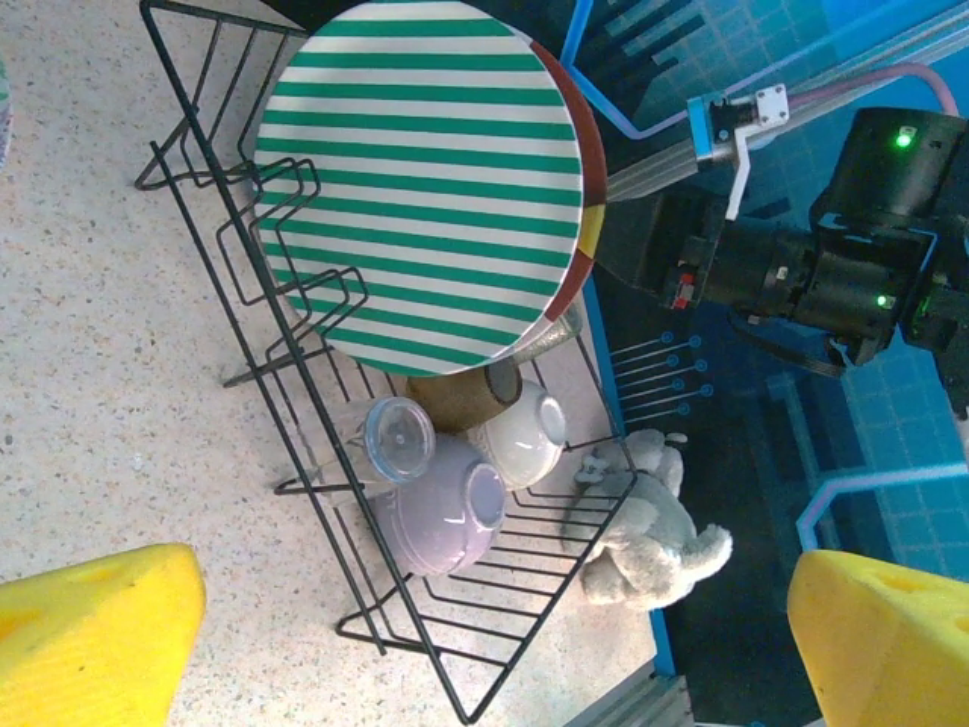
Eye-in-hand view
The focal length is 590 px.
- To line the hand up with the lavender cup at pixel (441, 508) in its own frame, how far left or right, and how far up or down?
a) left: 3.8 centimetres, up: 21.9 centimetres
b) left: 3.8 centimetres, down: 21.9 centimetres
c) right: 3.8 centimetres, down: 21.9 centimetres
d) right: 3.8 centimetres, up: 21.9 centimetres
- b
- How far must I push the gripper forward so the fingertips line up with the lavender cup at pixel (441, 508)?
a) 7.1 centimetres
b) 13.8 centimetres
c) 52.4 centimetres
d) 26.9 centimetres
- d
